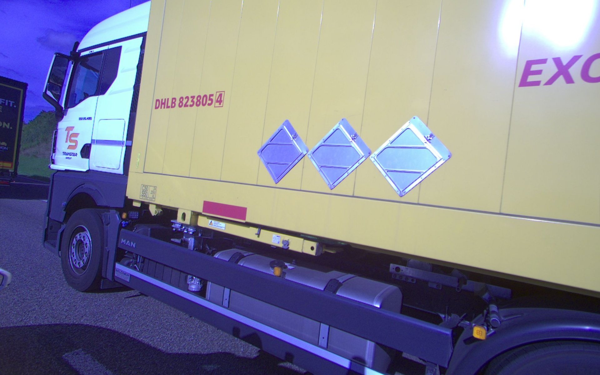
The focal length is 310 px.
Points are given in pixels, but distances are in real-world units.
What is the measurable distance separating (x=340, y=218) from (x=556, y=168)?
45.3 inches

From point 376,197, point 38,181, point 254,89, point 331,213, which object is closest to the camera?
point 376,197

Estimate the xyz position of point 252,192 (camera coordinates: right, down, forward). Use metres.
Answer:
(-0.38, -0.02, 2.42)

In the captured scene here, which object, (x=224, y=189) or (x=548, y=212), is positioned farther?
(x=224, y=189)

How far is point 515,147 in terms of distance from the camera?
159 centimetres

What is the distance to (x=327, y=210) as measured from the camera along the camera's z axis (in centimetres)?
207

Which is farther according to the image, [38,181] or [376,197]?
[38,181]

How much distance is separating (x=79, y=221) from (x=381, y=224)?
379 centimetres

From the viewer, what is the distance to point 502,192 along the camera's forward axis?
1615 mm

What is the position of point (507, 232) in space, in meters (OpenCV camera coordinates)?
(1.05, 0.18, 1.57)

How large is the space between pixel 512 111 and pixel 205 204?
225 cm

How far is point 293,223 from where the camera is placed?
7.28ft

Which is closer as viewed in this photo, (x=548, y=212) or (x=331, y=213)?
(x=548, y=212)

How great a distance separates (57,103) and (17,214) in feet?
20.1

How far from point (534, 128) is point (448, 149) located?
0.39 meters

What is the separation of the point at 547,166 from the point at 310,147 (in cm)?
134

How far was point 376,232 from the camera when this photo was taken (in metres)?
1.89

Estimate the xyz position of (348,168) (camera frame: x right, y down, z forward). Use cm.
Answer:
(31, -17, 203)

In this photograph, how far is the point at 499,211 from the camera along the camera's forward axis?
5.28ft

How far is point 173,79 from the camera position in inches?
119

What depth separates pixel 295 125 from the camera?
7.34ft

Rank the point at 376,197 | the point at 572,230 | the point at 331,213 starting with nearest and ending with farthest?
1. the point at 572,230
2. the point at 376,197
3. the point at 331,213

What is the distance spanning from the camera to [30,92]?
11033mm
